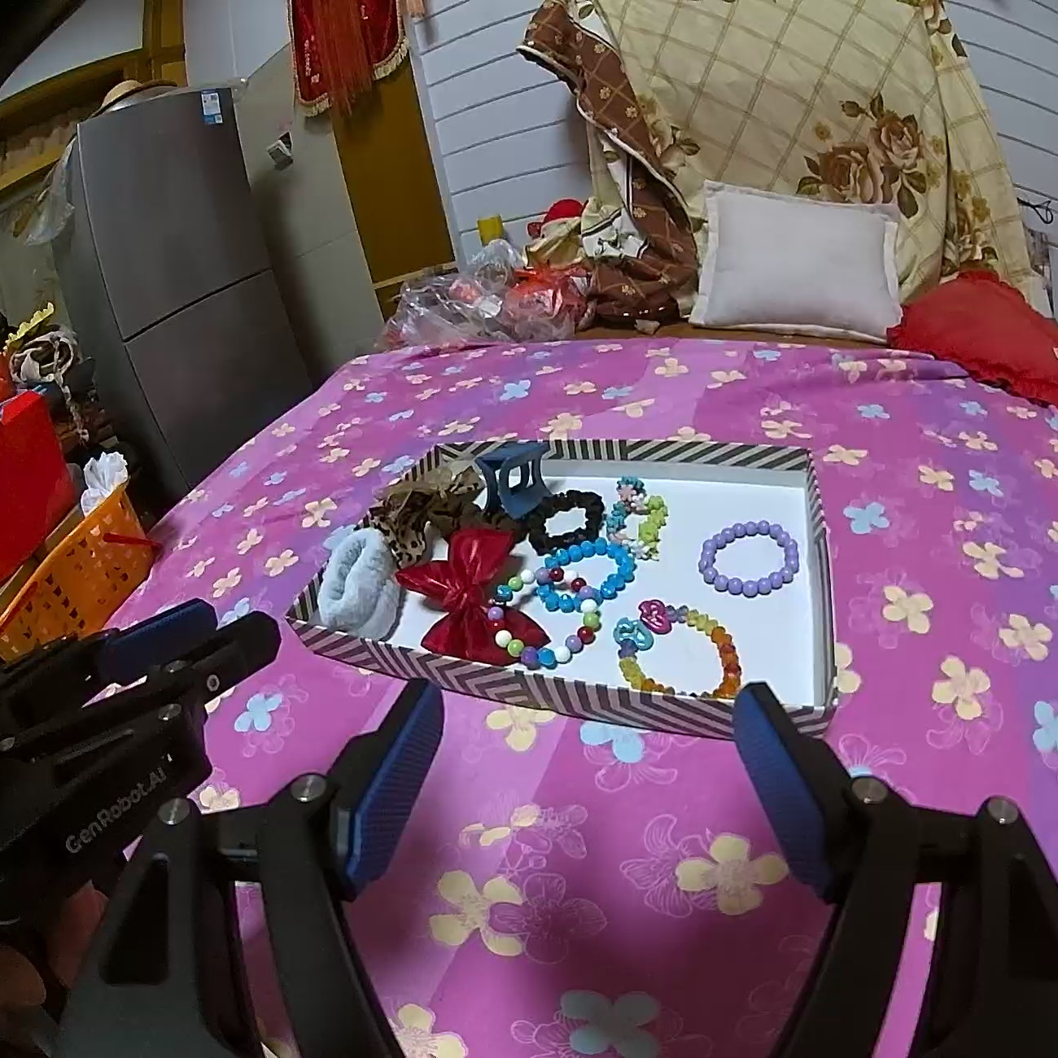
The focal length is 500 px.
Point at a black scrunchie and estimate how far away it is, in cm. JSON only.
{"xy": [563, 501], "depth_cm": 38.4}
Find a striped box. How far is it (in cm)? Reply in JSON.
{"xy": [513, 684], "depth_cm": 23.9}
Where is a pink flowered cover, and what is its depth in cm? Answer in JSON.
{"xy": [586, 887], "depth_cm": 18.0}
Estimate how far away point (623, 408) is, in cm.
49.2
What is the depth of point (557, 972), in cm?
15.0
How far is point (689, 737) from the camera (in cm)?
22.9
